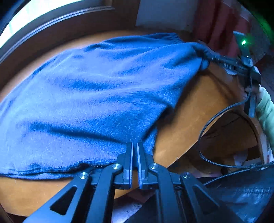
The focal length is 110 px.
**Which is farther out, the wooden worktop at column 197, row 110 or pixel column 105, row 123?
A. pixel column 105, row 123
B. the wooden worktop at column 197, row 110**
B

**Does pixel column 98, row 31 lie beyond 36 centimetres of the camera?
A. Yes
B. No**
B

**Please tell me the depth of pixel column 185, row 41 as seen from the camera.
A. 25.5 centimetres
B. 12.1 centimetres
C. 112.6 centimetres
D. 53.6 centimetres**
A

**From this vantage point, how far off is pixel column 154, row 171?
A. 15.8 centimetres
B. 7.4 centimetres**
B

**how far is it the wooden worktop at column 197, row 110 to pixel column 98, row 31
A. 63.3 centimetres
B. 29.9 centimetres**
B

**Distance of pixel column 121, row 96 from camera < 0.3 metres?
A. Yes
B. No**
A

